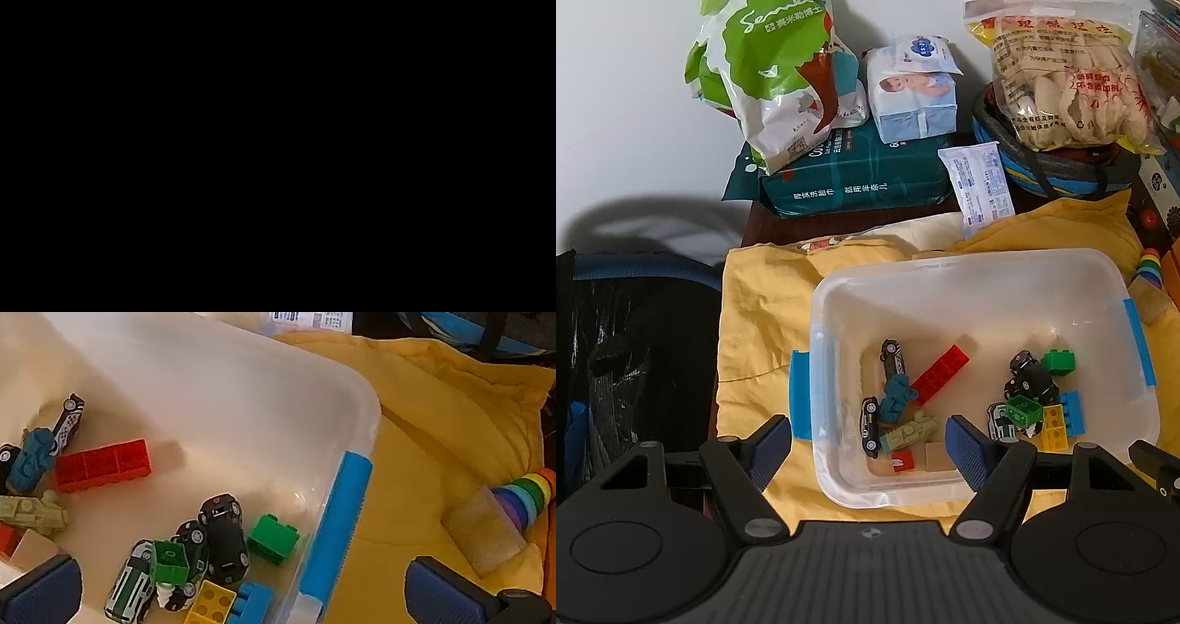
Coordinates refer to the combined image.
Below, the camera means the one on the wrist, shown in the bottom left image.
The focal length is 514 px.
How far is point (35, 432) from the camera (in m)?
0.351
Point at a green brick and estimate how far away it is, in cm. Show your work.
Location: (273, 539)
Edges: (252, 527), (293, 550)
Apparent span = √((293 - 252)² + (550 - 527)²) = 47 px
True span ≈ 3.2 cm
Depth = focal length × true span / apparent span = 514 × 3.2 / 47 = 35.0 cm
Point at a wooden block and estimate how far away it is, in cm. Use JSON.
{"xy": [485, 533], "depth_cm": 35.6}
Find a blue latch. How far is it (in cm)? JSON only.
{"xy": [337, 530], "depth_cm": 23.4}
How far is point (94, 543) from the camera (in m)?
0.368
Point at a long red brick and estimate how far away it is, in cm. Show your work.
Location: (103, 464)
Edges: (54, 477), (149, 456)
Apparent span = √((149 - 54)² + (477 - 456)²) = 97 px
True span ≈ 7.5 cm
Depth = focal length × true span / apparent span = 514 × 7.5 / 97 = 39.7 cm
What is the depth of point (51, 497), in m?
0.365
